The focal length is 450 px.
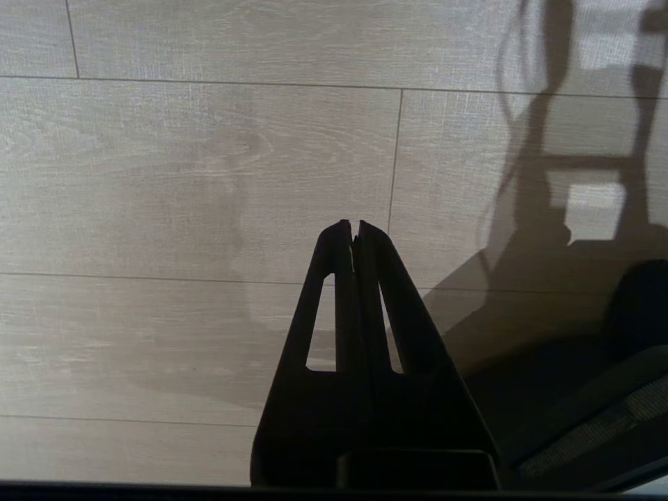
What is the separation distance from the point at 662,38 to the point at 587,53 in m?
0.060

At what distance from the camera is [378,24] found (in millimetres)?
379

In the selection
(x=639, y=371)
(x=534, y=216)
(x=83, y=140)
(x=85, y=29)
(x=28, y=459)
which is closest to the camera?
(x=639, y=371)

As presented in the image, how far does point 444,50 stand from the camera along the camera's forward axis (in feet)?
1.273

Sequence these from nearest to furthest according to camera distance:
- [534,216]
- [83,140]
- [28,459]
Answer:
[83,140], [534,216], [28,459]

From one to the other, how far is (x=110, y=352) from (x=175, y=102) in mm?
291

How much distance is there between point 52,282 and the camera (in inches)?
18.32

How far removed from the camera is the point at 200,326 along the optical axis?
1.602 ft

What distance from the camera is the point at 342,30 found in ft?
1.246

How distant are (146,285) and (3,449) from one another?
1.087 ft

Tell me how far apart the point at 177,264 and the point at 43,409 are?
27.7 centimetres

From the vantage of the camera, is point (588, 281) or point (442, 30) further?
point (588, 281)

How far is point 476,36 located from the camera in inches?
15.13

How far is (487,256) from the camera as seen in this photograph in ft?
1.518

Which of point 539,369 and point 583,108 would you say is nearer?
point 583,108

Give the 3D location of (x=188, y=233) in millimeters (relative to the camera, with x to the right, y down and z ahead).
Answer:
(-145, -17, 446)

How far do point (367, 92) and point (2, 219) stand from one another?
38.1 centimetres

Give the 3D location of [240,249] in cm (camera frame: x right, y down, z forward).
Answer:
(-9.5, -0.1, 45.4)

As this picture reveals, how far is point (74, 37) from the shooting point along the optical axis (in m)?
0.375

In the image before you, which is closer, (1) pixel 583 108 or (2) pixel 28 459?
(1) pixel 583 108

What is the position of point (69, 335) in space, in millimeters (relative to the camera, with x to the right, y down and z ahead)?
(-298, 95, 491)

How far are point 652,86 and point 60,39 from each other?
51.2cm

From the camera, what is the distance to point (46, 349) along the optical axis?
49.9 centimetres
